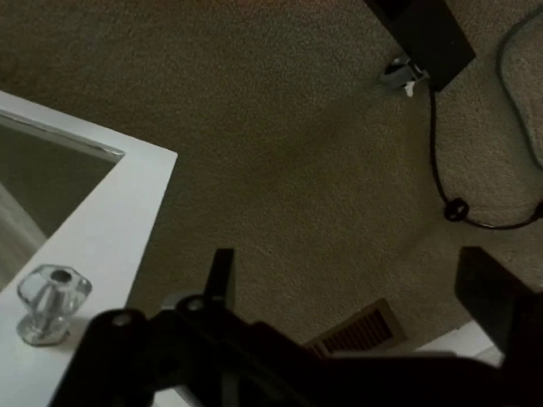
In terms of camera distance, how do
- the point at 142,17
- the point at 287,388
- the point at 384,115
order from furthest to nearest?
1. the point at 384,115
2. the point at 142,17
3. the point at 287,388

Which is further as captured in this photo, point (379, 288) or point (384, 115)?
point (379, 288)

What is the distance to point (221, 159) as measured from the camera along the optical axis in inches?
28.14

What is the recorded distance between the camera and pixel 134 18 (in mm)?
625

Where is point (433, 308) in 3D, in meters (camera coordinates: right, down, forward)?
(0.347, 0.227, 0.890)

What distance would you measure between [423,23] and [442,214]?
0.360 metres

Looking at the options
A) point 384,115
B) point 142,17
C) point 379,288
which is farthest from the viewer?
point 379,288

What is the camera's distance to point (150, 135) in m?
0.686

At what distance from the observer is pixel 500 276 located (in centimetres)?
13.2

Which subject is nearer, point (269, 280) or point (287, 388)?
point (287, 388)

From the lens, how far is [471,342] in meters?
0.883

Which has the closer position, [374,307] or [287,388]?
[287,388]

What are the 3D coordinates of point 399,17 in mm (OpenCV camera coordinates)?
(188, -273, 614)

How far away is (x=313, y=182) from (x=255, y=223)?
0.129 m

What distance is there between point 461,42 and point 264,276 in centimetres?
53.0

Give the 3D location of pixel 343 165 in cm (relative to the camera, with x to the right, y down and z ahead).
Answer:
(12.9, -6.8, 74.8)

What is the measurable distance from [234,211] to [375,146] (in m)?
0.278

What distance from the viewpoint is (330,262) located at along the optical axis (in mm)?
816

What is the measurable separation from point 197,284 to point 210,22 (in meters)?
0.463

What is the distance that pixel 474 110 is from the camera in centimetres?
74.1

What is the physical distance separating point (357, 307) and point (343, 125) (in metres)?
0.385

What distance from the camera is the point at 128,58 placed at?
643 millimetres

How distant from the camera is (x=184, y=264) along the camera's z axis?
775 millimetres
